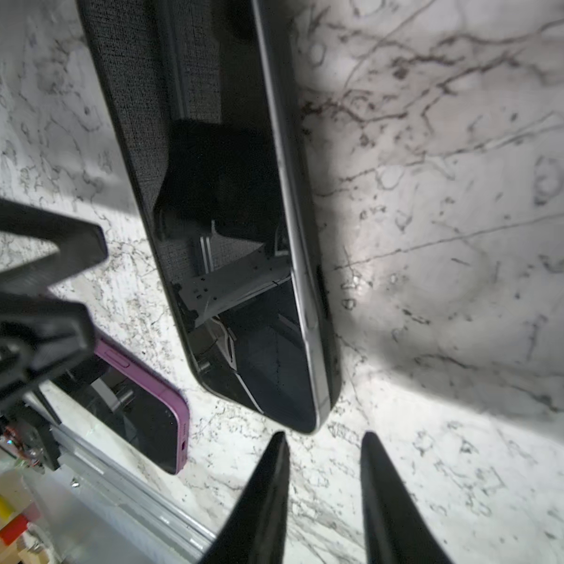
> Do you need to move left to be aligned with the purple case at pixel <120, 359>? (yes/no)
Yes
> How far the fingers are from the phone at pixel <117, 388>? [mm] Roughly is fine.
157 millimetres
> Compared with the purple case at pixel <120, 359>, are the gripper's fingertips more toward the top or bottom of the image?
Bottom
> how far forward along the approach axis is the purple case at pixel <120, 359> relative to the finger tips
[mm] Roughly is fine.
82 millimetres
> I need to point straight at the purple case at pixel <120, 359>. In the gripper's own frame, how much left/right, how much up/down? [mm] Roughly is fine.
Left by 118 millimetres; down by 38 millimetres
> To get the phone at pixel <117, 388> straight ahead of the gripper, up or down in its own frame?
Down
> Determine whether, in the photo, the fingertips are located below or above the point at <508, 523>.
Above
